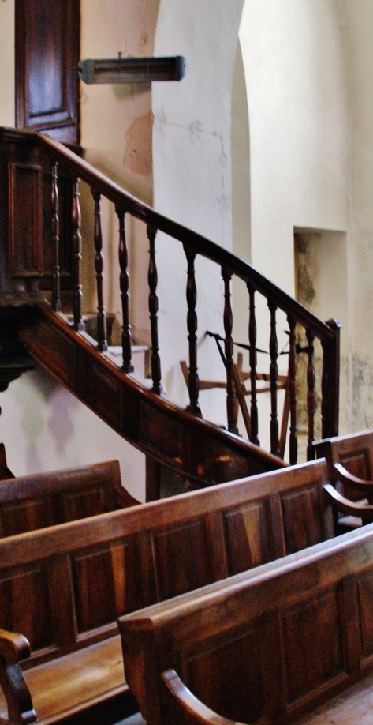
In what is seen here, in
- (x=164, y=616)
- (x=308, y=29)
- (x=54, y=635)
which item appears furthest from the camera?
(x=308, y=29)

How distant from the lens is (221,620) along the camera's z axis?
85.2 inches

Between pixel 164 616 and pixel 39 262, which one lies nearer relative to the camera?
pixel 164 616

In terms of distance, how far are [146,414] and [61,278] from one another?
1007 mm

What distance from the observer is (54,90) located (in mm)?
5415

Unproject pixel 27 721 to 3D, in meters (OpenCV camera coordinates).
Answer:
(-0.41, 0.92, 2.34)

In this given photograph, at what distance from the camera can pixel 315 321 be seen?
4.52 metres

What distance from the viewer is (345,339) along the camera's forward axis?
29.6ft

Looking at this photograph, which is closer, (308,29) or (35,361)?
(35,361)

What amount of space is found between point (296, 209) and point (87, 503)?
5.04 meters

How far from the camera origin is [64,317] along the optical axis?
14.3ft

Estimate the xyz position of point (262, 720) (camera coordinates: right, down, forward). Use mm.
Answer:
(188, 881, 2270)

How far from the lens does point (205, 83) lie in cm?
541

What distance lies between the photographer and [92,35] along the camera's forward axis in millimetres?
5245

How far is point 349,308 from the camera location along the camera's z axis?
8.95m

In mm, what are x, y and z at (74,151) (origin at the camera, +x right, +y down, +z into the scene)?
(-643, -1211, 5134)

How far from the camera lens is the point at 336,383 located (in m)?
4.60

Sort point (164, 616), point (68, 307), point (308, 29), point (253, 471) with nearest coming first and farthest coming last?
point (164, 616)
point (253, 471)
point (68, 307)
point (308, 29)

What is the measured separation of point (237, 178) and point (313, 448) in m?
4.15

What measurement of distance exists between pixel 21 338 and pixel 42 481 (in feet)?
3.39

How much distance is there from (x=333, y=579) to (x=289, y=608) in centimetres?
18

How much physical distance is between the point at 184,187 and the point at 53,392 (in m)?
1.42

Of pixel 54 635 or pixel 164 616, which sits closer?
pixel 164 616
